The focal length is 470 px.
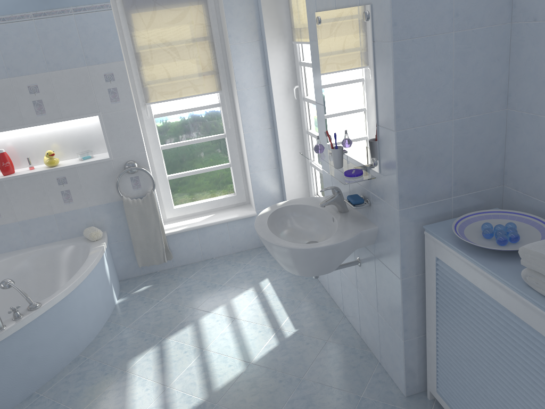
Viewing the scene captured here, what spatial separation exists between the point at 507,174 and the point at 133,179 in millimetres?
2606

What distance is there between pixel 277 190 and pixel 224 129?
0.67 meters

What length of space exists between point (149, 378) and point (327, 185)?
151 cm

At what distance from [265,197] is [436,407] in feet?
7.05

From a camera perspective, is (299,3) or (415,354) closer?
(415,354)

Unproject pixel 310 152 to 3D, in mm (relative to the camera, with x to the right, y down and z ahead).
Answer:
(204, -284, 2560)

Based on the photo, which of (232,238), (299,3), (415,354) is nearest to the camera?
(415,354)

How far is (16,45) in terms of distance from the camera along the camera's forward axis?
312cm

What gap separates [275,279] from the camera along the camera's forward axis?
3534mm

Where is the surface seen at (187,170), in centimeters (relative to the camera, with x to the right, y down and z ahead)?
(-70, -28, 390)

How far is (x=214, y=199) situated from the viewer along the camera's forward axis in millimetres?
4025

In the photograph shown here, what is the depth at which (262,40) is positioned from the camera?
3521 millimetres

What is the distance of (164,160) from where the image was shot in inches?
150

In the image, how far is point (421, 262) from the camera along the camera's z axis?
2076 mm

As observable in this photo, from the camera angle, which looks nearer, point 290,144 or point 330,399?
point 330,399

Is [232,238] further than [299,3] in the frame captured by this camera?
Yes

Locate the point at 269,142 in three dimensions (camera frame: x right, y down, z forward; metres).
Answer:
(-0.02, -0.50, 3.79)

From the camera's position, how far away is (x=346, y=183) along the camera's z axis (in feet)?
6.64

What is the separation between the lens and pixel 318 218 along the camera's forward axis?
8.34 ft

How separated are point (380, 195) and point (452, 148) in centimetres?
36

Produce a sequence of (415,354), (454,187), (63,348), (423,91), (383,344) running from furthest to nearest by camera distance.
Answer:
(63,348), (383,344), (415,354), (454,187), (423,91)

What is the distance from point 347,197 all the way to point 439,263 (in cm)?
55

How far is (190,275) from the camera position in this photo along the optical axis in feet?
12.4
